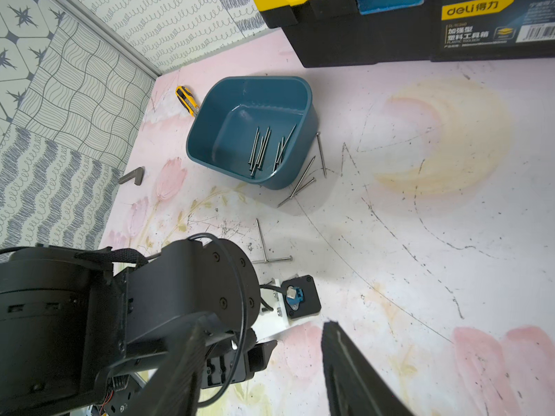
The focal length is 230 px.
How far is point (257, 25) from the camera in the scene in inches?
21.25

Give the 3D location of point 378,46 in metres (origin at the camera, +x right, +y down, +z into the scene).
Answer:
(0.137, -0.204, 0.324)

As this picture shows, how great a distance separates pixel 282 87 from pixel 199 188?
0.822ft

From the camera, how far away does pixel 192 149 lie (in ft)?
1.453

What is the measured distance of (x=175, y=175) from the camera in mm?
544

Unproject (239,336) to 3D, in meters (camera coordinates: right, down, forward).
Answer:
(-0.026, 0.080, 0.156)

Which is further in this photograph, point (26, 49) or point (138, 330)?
point (26, 49)

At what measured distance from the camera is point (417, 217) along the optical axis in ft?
0.933

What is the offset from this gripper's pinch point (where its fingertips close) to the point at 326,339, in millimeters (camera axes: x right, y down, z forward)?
(26, 0, -1)

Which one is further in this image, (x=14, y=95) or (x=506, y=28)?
(x=14, y=95)

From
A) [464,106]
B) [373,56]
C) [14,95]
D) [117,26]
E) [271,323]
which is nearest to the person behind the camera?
[271,323]

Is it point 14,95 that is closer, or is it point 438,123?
point 438,123

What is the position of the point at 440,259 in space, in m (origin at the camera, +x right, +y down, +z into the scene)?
(0.172, 0.051, 0.264)

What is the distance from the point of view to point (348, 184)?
33.4 centimetres

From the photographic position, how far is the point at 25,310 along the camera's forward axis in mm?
115

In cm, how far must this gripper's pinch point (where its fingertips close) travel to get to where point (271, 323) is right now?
13.7

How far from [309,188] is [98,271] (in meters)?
0.278

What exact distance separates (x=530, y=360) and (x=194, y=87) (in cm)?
72.2

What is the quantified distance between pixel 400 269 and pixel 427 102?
0.202 metres

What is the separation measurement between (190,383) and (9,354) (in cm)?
10.3

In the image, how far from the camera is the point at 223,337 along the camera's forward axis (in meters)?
0.149

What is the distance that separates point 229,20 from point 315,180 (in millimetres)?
454

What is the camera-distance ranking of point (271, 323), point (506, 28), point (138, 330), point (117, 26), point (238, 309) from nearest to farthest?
point (138, 330) → point (238, 309) → point (271, 323) → point (506, 28) → point (117, 26)

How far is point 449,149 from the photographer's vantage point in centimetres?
28.7

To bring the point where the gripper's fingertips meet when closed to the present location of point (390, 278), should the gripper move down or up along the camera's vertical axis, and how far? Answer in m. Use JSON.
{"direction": "down", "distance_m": 0.027}

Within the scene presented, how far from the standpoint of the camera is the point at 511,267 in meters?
0.237

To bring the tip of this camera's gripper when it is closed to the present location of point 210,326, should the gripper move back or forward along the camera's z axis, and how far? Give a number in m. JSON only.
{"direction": "forward", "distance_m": 0.038}
